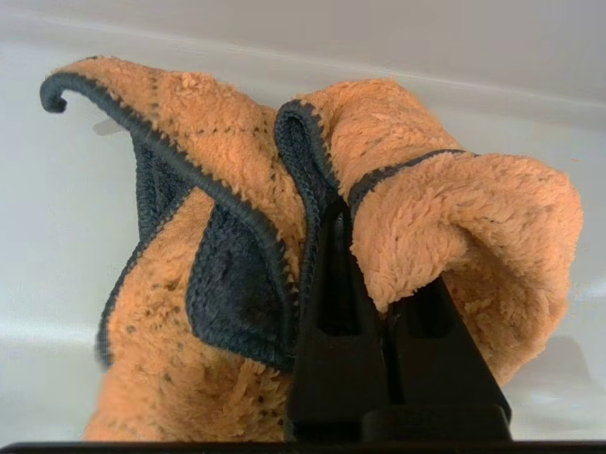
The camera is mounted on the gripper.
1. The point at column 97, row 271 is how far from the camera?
The camera is 12.2 cm from the point at column 97, row 271.
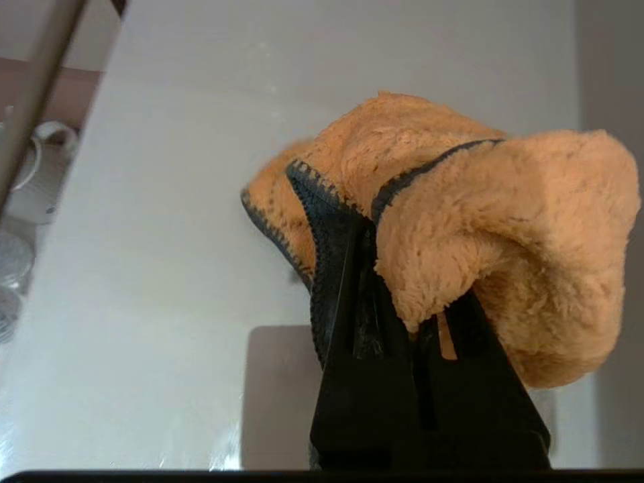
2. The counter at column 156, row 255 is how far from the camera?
The camera is 19.0 cm from the counter at column 156, row 255.
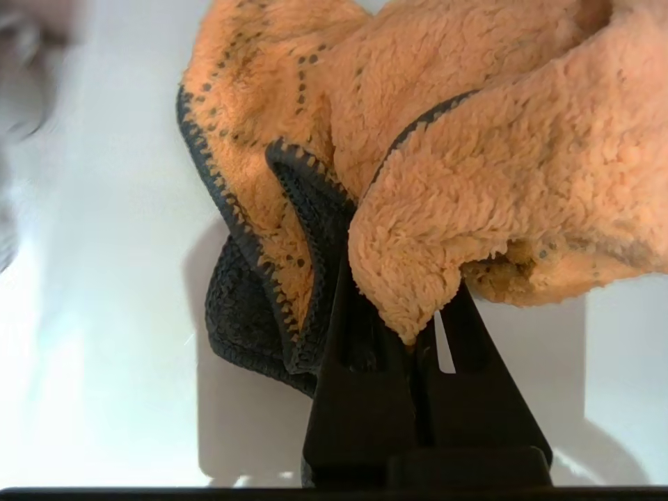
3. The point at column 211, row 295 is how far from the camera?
The camera is 12.2 cm from the point at column 211, row 295.
